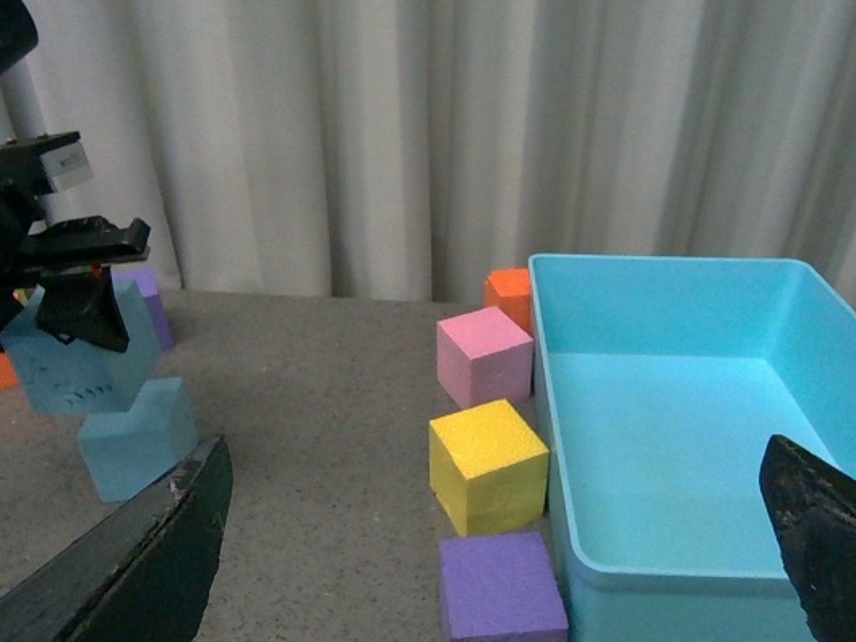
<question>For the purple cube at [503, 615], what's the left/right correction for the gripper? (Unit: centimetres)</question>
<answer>2.8 centimetres right</answer>
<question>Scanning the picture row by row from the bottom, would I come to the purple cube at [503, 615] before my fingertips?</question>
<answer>yes</answer>
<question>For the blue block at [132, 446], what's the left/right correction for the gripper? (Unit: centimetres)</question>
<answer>20.7 centimetres left</answer>
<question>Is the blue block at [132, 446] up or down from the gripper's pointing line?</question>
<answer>down</answer>
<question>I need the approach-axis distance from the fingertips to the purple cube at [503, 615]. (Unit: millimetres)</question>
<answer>123 millimetres</answer>
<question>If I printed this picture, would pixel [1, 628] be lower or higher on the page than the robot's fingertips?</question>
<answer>lower</answer>
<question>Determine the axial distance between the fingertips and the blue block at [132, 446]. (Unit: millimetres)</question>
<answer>247 millimetres</answer>
